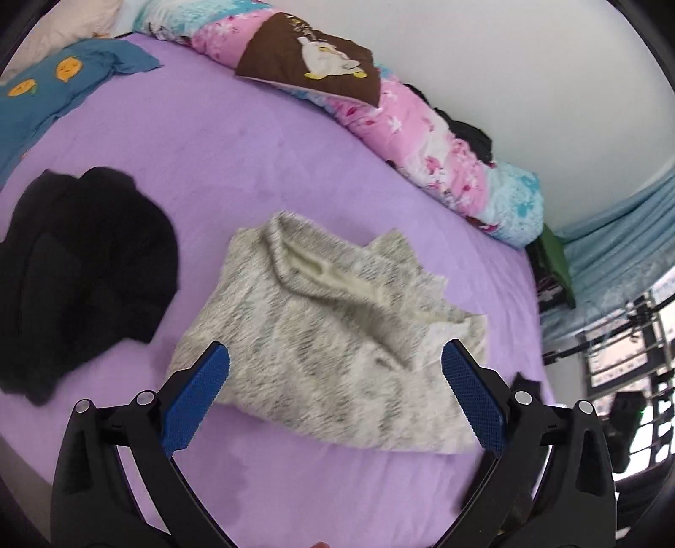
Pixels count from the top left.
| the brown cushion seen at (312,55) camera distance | 566 millimeters |
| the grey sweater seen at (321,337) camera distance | 348 millimeters |
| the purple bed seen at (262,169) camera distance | 489 millimeters |
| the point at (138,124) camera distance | 364 millimeters |
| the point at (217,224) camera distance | 386 millimeters |
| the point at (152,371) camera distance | 242 millimeters |
